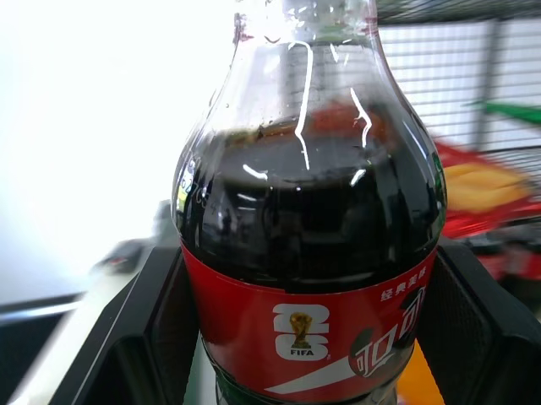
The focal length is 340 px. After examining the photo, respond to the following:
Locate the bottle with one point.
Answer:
(308, 254)

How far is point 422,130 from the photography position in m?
0.070

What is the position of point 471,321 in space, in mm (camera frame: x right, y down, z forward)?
(38, 23, 63)

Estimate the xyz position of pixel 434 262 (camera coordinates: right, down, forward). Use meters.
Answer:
(0.038, 0.014, 0.076)

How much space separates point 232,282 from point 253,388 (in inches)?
1.07

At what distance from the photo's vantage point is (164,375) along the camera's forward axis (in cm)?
6.3

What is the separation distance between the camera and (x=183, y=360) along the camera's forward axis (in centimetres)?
7.0

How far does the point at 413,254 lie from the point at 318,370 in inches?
1.15

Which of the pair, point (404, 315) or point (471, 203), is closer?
point (404, 315)

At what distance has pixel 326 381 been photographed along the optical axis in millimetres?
66

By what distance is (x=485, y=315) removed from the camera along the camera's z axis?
0.061 metres

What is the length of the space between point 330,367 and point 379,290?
19mm

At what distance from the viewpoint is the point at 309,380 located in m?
0.066

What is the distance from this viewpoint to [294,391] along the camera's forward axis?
0.223 ft

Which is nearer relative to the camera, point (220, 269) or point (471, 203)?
point (220, 269)

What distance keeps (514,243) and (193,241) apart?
1.384ft

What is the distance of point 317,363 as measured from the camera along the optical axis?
6.4 cm
